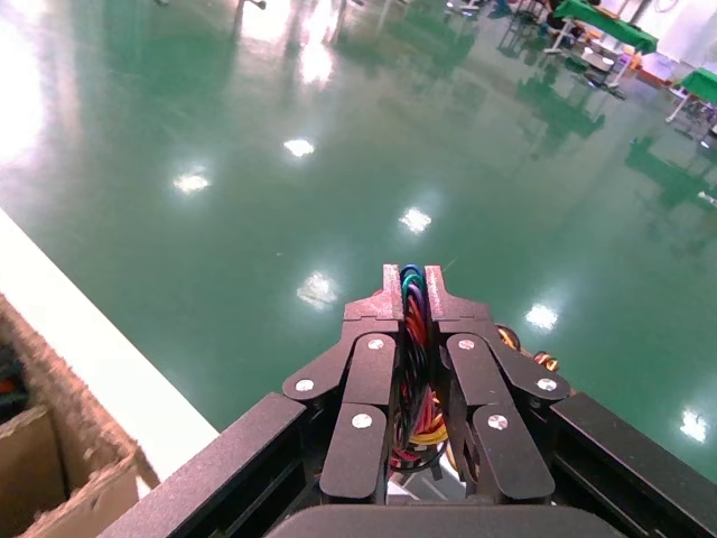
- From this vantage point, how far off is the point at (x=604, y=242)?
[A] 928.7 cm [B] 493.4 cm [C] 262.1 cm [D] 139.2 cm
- [C] 262.1 cm
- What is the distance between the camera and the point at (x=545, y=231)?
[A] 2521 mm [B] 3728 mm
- [A] 2521 mm
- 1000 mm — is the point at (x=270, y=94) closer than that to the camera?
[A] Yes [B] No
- [B] No
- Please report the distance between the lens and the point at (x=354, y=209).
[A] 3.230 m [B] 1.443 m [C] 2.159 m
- [C] 2.159 m
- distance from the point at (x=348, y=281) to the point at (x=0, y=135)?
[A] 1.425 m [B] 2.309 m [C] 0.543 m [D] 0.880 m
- [A] 1.425 m
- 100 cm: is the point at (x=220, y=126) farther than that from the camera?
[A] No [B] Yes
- [B] Yes
